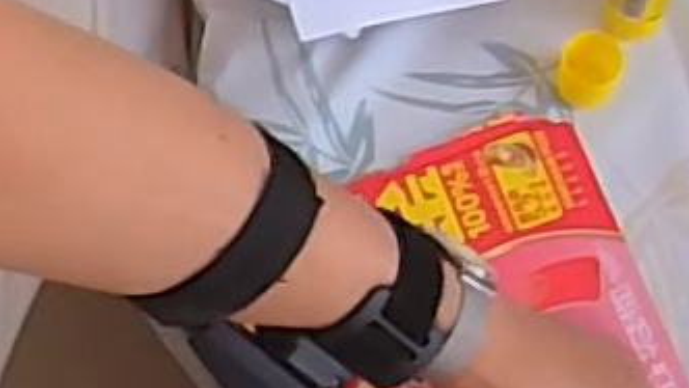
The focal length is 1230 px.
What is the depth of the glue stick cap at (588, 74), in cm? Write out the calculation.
Endpoints: (588, 30), (588, 109)
Physical size ≈ 3.9 cm
Apparent size = 109 - 30 = 79 px
Distance = focal length · physical size / apparent size = 1230 · 3.9 / 79 = 60.7 cm
